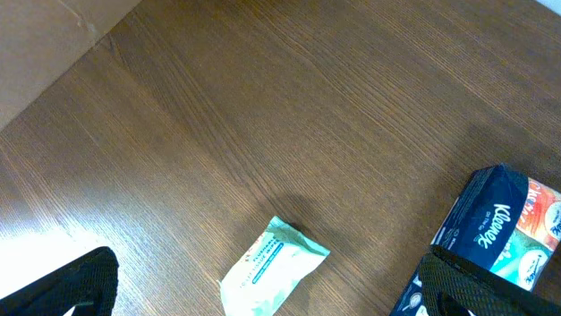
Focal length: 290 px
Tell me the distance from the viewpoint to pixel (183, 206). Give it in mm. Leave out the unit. 358
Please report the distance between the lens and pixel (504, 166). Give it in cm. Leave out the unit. 27.8
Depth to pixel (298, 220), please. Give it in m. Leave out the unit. 0.338
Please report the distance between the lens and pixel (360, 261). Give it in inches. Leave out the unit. 12.7
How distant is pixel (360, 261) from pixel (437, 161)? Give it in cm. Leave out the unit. 14.6
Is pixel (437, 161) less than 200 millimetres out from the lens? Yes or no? no
